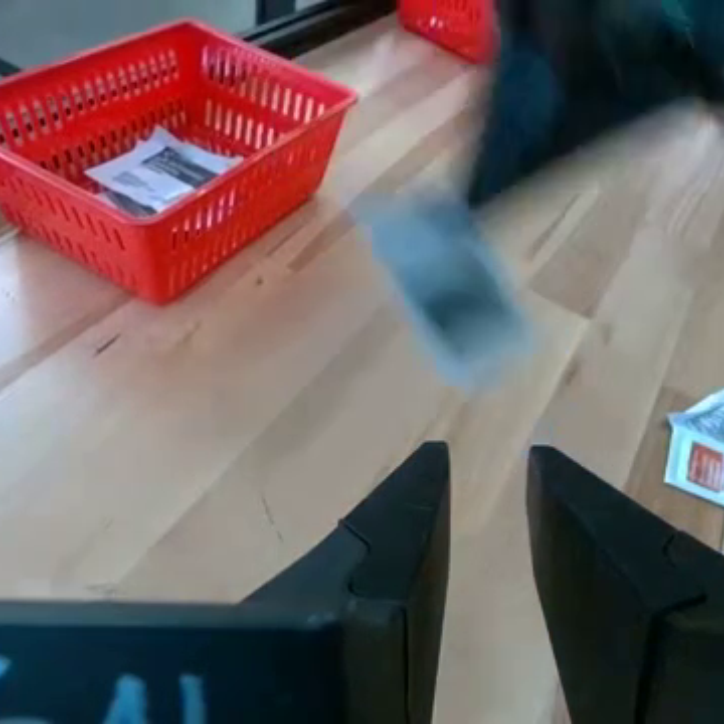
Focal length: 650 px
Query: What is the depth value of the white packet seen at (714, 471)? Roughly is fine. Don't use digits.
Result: twenty-nine centimetres
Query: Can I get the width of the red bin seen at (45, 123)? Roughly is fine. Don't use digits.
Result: fifteen centimetres
